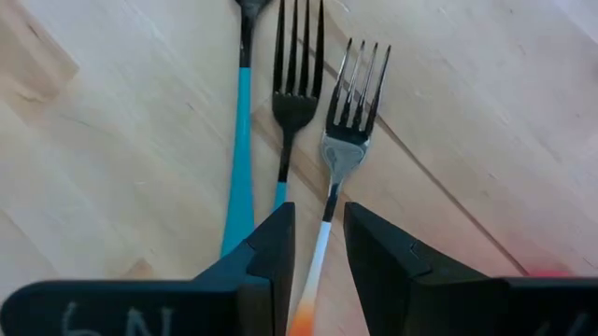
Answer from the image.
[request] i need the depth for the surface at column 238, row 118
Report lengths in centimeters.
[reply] 15.0cm
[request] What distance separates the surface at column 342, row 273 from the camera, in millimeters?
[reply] 151mm
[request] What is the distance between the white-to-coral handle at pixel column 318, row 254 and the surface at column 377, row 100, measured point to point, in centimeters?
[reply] 8.0cm
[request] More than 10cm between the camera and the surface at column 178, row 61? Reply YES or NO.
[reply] YES
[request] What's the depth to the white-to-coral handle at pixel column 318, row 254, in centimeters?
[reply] 14.9cm
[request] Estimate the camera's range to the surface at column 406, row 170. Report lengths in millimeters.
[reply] 145mm
